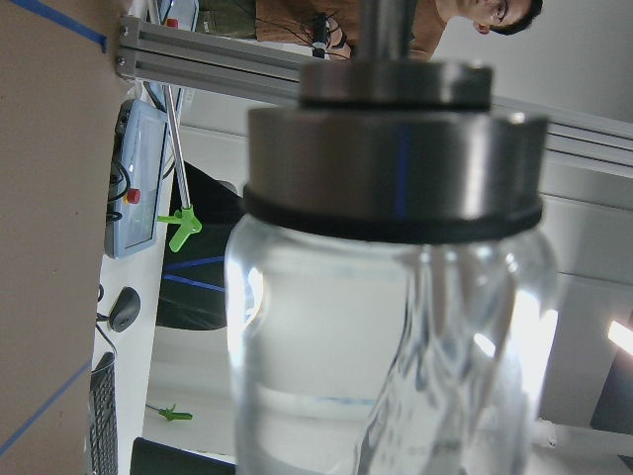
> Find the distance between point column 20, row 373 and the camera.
I'd say 442 millimetres.
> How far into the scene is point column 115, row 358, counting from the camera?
Depth: 1026 millimetres.
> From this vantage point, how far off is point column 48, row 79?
401 millimetres from the camera.
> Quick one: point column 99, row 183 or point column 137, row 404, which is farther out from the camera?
Point column 137, row 404, I'd say.
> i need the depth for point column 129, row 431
Maybe 1255 millimetres.
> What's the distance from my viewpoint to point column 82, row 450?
Approximately 643 millimetres.
